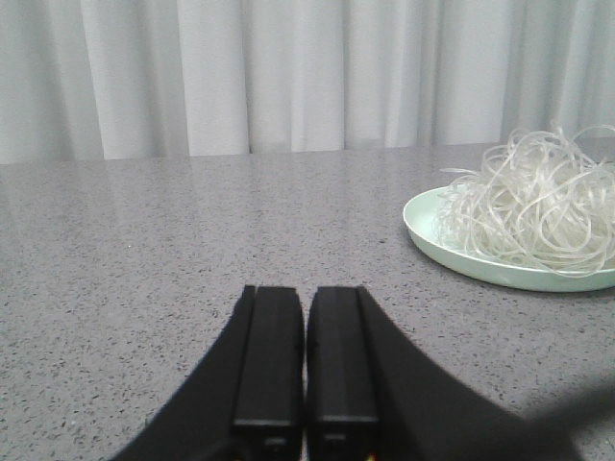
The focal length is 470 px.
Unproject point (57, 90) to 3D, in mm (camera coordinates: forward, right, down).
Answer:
(708, -374, -177)

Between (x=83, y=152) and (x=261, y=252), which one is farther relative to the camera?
(x=83, y=152)

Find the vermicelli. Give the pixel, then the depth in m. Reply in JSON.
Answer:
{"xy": [539, 207], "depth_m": 0.313}

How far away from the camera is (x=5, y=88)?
0.68m

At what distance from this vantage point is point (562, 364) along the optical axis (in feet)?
0.80

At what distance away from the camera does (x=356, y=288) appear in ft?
0.38

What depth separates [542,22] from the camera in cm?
71.3

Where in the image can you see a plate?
(428, 236)

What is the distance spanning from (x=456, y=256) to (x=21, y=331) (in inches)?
11.18

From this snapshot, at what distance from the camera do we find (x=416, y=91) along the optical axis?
0.71m

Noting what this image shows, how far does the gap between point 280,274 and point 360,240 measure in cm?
8.7

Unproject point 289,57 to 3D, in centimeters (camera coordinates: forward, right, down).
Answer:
(68.4, -2.7, -22.0)

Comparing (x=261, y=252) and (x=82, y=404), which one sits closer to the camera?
(x=82, y=404)

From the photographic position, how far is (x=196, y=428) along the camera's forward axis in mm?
66

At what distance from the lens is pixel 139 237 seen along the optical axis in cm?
42.5

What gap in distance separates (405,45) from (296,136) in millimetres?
203

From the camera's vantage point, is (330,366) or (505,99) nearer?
(330,366)

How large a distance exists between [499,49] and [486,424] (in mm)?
728

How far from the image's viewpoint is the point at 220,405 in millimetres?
71
